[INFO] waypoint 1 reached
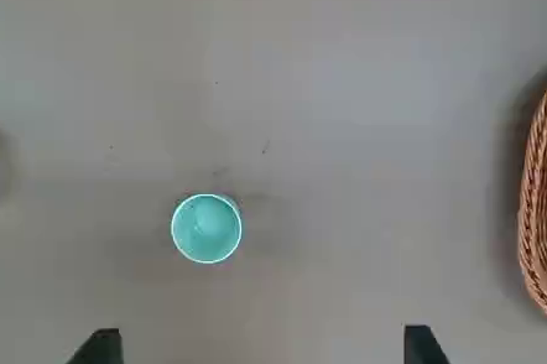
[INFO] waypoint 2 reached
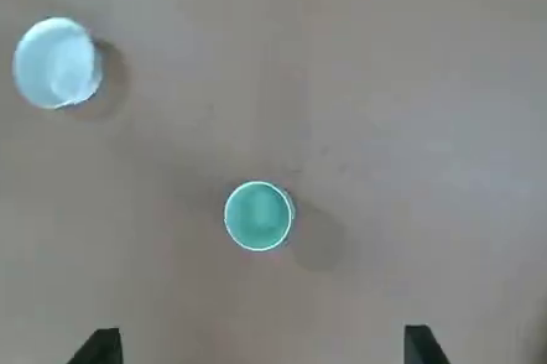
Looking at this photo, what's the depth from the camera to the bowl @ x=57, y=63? 0.669 m
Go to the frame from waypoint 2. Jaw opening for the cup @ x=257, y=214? 0.083 m
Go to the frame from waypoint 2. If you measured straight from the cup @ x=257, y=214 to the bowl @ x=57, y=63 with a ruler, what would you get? 0.359 m
